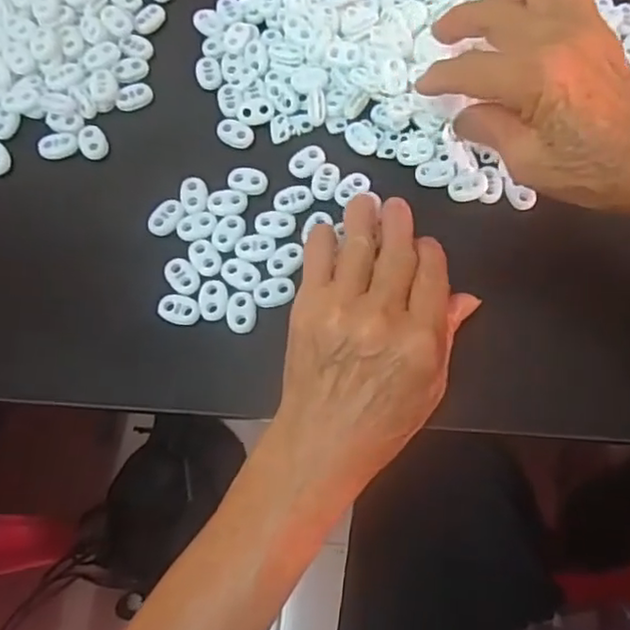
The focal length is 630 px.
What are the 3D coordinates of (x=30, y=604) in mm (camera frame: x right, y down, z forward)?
(-398, 412, 977)

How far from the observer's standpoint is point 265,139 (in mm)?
378

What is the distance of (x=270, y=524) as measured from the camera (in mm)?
284

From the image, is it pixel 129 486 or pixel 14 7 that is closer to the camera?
pixel 14 7

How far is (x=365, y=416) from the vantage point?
27.8 centimetres

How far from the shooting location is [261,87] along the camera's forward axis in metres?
0.382

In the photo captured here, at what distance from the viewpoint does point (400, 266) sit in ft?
0.984

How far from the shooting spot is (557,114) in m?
0.250

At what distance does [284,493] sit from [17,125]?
0.930 ft

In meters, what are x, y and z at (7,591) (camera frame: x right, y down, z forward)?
(-0.412, 0.376, 0.935)

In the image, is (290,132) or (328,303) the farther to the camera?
(290,132)

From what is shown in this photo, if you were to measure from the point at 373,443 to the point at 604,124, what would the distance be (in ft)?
0.561

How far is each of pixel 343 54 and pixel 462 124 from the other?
0.102 metres

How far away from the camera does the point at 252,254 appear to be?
0.351 meters

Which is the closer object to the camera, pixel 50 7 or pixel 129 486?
pixel 50 7

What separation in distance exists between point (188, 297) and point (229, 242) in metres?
0.038

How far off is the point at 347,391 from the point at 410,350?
34mm

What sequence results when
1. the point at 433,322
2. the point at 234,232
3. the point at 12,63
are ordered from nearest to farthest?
1. the point at 433,322
2. the point at 234,232
3. the point at 12,63

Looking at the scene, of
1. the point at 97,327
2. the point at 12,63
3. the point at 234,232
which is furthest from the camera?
the point at 97,327

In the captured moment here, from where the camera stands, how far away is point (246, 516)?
11.37 inches

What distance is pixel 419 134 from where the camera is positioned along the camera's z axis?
0.354m

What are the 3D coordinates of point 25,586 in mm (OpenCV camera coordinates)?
(-401, 382, 967)

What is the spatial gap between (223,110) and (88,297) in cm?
36.0
